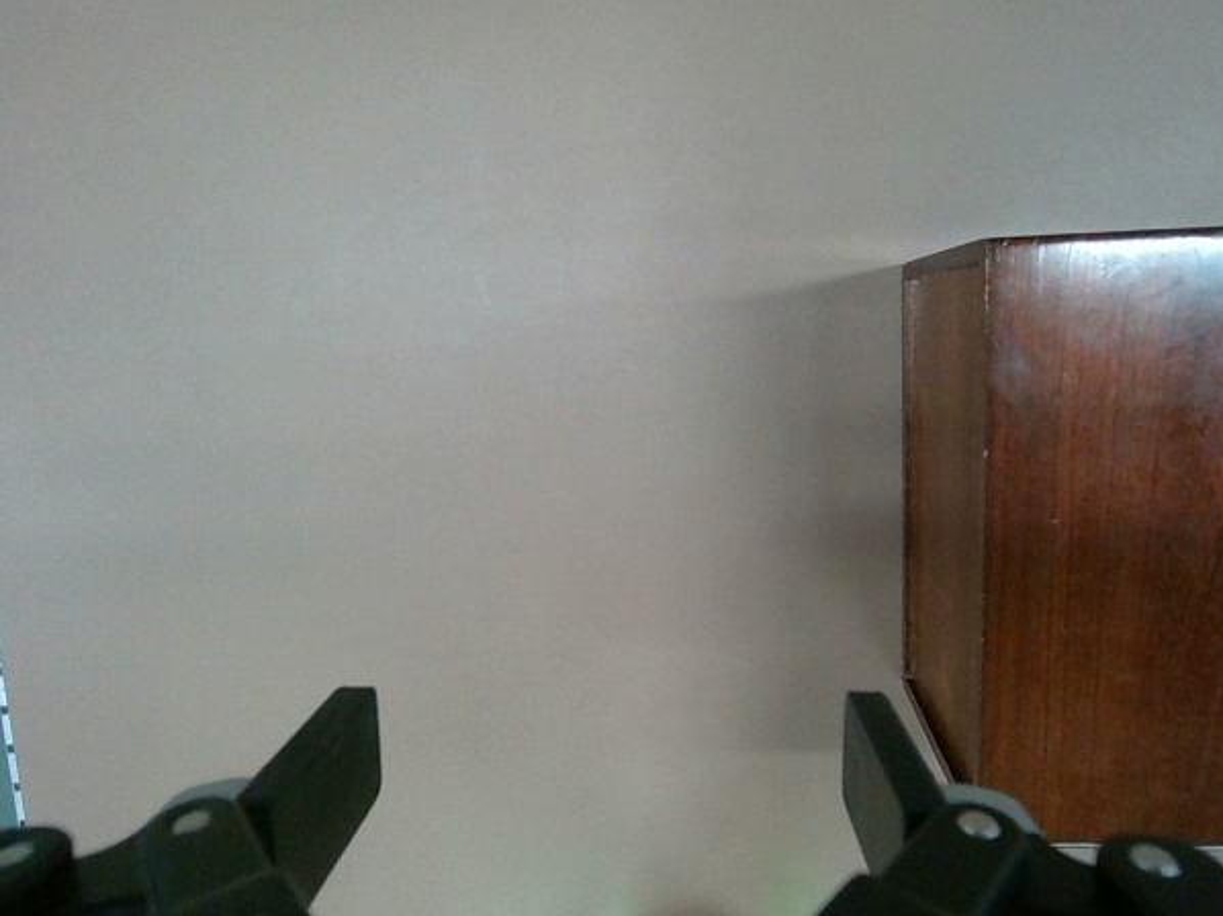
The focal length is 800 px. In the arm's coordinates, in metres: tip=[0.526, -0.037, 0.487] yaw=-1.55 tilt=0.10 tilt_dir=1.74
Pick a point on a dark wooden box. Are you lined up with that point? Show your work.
Dark wooden box: at (1107, 385)
Where the gripper would land: (708, 447)
Gap right in the picture ≈ 0.219 m
Gap up in the picture ≈ 0.055 m
Picture right, in the arm's axes = (cos(yaw), sin(yaw)) = (cos(-1.55), sin(-1.55)) = (0.021, -1.000)
Picture up, in the arm's axes = (-sin(yaw), cos(yaw)) = (1.000, 0.021)
Move = gap right * picture right + gap up * picture up = 0.219 * (0.021, -1.000) + 0.055 * (1.000, 0.021) = (0.060, -0.218) m
Target = tip + move = (0.526, -0.037) + (0.060, -0.218) = (0.586, -0.255) m
Distance to move = sqrt(0.060^2 + (-0.218)^2) = 0.226 m
Lined up (within 0.02 m)? 0.226 >= 0.02, so no
